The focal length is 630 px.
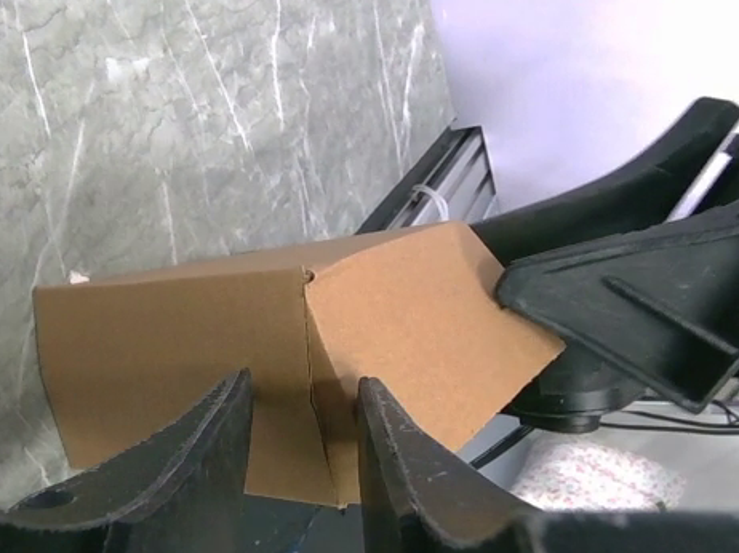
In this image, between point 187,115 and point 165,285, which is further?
point 187,115

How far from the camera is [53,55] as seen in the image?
0.202 meters

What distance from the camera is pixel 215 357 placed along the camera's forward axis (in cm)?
15.9

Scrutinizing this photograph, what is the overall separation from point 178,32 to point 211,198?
0.068m

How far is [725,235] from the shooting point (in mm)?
199

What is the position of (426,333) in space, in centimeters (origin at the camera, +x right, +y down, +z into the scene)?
(1.6, 1.6, 17.8)

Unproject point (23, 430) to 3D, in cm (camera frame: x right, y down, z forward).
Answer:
(-10.6, 4.7, 18.1)

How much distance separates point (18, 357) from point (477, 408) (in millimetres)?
139

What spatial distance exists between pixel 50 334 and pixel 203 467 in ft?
0.380

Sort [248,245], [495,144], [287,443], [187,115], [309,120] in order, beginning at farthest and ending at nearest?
[495,144]
[309,120]
[248,245]
[187,115]
[287,443]

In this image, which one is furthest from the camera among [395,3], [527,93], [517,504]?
[527,93]

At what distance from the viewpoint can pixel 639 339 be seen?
0.211 meters

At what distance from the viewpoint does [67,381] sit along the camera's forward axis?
185 millimetres

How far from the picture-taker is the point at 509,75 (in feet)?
1.911

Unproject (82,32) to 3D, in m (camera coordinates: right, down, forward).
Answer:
(-0.099, -0.084, 0.213)

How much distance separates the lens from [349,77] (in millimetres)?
390

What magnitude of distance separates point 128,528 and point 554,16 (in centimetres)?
57.0

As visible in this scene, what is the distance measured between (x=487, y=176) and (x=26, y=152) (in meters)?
0.507

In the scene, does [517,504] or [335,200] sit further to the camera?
[335,200]

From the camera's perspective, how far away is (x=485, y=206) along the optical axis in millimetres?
629

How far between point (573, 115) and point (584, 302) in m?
0.421

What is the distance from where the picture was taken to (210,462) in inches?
3.91

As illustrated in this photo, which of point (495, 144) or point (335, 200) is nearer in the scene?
point (335, 200)
